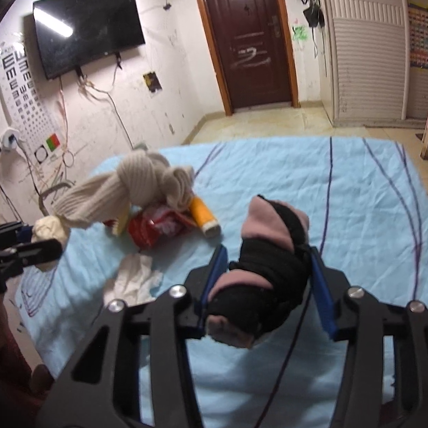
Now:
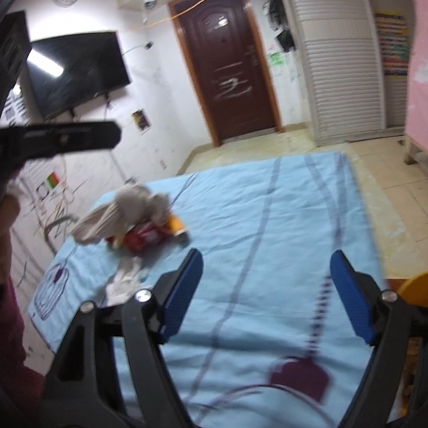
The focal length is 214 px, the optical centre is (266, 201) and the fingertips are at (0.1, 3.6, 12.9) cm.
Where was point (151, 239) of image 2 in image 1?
[166, 230]
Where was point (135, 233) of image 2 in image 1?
[144, 220]
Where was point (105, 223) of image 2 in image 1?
[102, 202]
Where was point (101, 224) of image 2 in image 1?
[95, 203]
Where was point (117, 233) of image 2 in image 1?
[117, 217]
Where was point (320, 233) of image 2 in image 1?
[398, 246]
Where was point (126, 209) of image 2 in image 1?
[132, 184]
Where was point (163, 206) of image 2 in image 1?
[186, 184]
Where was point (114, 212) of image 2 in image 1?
[116, 187]
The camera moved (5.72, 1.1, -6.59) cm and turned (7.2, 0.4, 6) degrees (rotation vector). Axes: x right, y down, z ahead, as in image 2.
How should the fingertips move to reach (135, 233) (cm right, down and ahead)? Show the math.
Match in image 1: (144, 220)
Lens distortion: large, but it has little effect on this depth
With the camera's turn undone = (144, 220) rotated by (-7.2, -0.4, -6) degrees = (143, 261)
Shift in y = 261 - 233 = 28 px
Pixels from centre = 261 - 201 = 60 px
Depth = (focal length * move down - pixels from centre * move ahead) / shift = (214 * 1.1 - 60 * (-6.59)) / 28 = (235.4 - (-395.4)) / 28 = 630.8 / 28 = 22.5 cm
Right of the camera: about -16.0 cm
Down from the camera: about 3.9 cm
From the fingertips = (right, down, depth) - fingertips = (-16.0, 3.9, 22.5) - (0.1, 3.6, 12.9) = (-16.1, 0.3, 9.6) cm
Between the fingers? no
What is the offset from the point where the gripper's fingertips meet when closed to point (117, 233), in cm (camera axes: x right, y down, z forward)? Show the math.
Match in image 1: (117, 217)
Lens distortion: large, but it has little effect on this depth
With the camera's turn undone = (117, 217) rotated by (-7.2, -0.4, -6) degrees = (115, 261)
Shift in y = 261 - 233 = 28 px
Pixels from centre = 261 - 201 = 60 px
Depth = (focal length * move down - pixels from centre * move ahead) / shift = (214 * 1.1 - 60 * (-6.59)) / 28 = (235.4 - (-395.4)) / 28 = 630.8 / 28 = 22.5 cm
Right of the camera: about -19.3 cm
Down from the camera: about 4.2 cm
From the fingertips = (right, down, depth) - fingertips = (-19.3, 4.2, 22.5) - (0.1, 3.6, 12.9) = (-19.4, 0.6, 9.6) cm
Between the fingers? no
